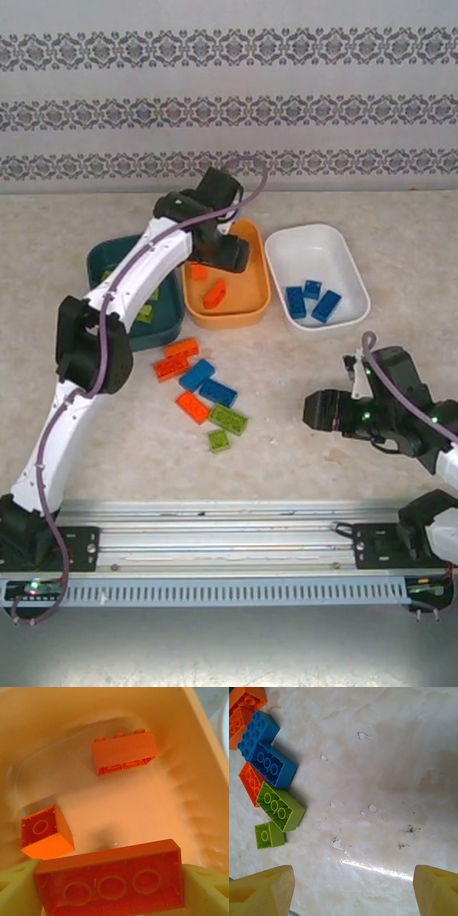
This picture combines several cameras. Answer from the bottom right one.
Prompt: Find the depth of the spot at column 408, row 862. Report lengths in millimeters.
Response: 160 mm.

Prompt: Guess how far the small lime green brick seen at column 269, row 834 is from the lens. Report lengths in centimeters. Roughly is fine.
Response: 24 cm.

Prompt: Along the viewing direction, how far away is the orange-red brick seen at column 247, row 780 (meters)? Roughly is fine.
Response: 0.28 m.

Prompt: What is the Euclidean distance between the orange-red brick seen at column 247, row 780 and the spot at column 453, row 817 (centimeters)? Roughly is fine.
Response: 27 cm.

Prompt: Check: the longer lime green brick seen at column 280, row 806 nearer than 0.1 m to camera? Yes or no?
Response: No.

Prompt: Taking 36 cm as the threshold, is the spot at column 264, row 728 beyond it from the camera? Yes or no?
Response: No.

